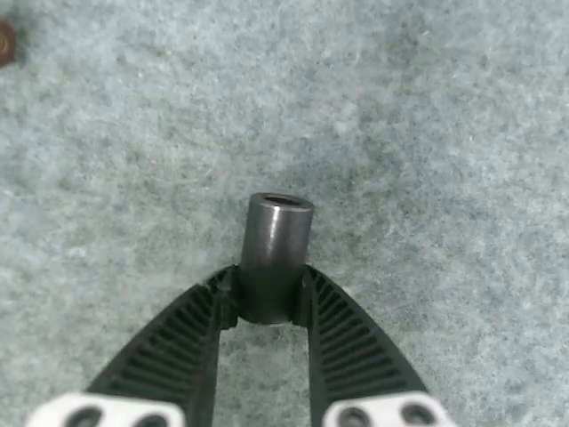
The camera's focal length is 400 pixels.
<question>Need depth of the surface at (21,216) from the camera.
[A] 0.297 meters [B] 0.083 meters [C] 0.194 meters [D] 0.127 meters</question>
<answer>[D] 0.127 meters</answer>
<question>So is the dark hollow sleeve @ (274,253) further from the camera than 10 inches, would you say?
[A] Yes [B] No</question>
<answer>[B] No</answer>
